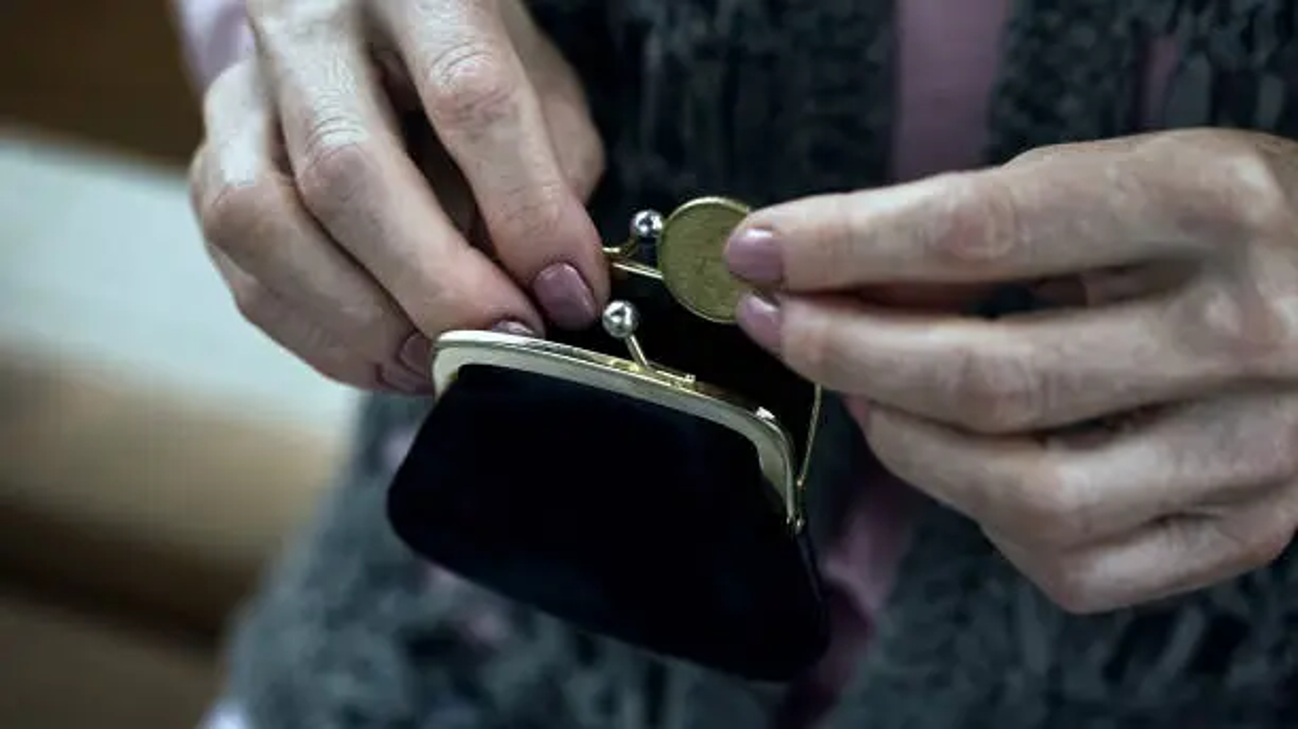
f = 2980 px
Could a parallel gripper set to 5 cm close around the purse located at (630, 465)? Answer: no
Give me a length estimate for the gold metal purse frame located at (641, 371). Answer in cm. Answer: 7.3 cm
Along the viewing direction, how far away is the gold metal purse frame located at (641, 371) in cm? Answer: 57.2 cm
How far into the scene is the gold coin located at (703, 257), counting from the camera in cm? Answer: 57.2 cm
What is the true length of the gold coin located at (703, 257), not its size in pixels in cm? Answer: 2.3 cm
